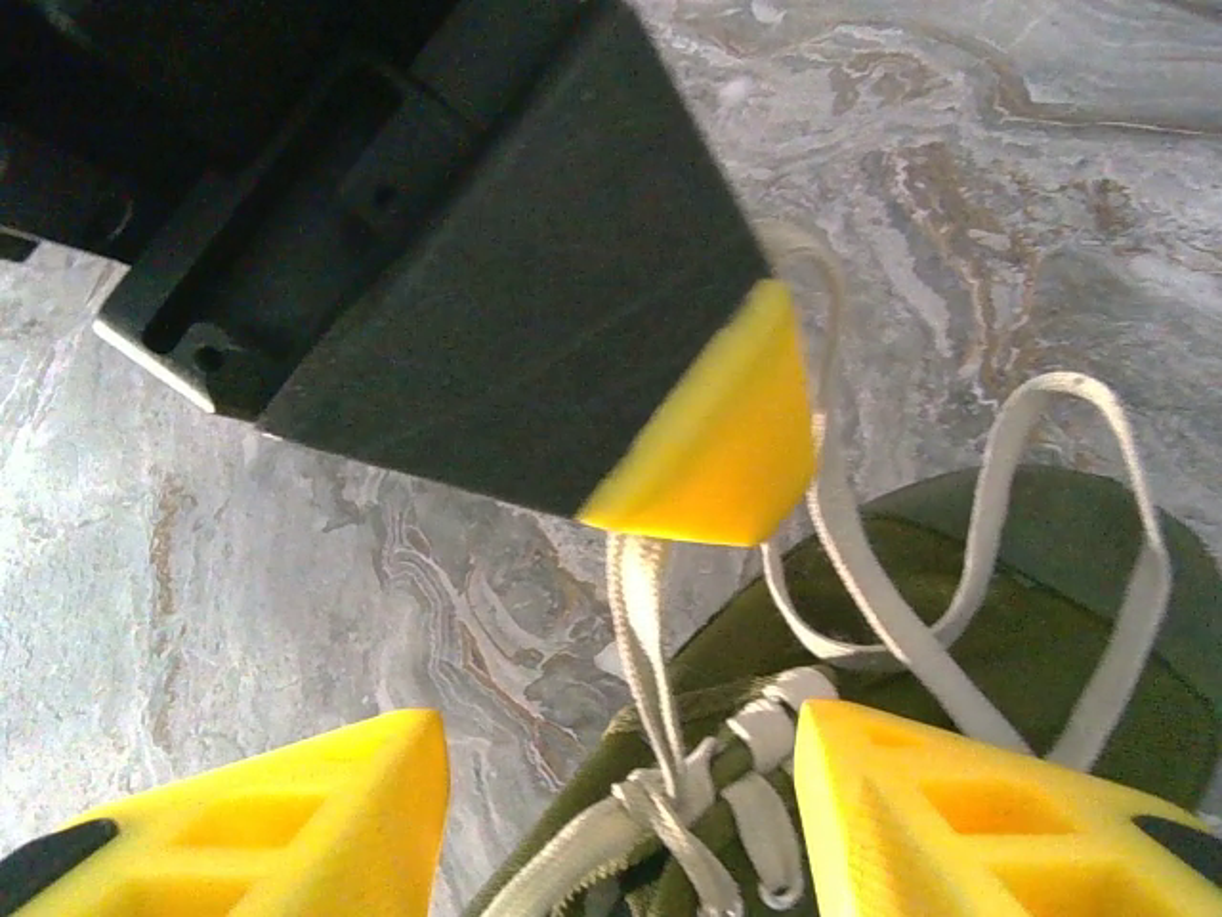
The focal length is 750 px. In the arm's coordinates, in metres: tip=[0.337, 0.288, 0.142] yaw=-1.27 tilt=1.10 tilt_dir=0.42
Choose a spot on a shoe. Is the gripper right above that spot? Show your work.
Shoe: pixel (663, 830)
Spot straight below the gripper: (689, 817)
Error right in the image ≈ -0.005 m
Error up in the image ≈ -0.002 m
Image right, in the arm's axes = (cos(yaw), sin(yaw)) = (cos(-1.27), sin(-1.27)) = (0.296, -0.955)
Image up, in the arm's axes = (-sin(yaw), cos(yaw)) = (0.955, 0.296)
Move = error right × image right + error up × image up = -0.005 × (0.296, -0.955) + (-0.002) × (0.955, 0.296) = (-0.003, 0.004) m
New position = tip + move = (0.337, 0.288) + (-0.003, 0.004) = (0.334, 0.292) m
Distance to move = √((-0.003)² + 0.004²) = 0.005 m
Lined up (within 0.02 m)? 0.005 < 0.02, so yes
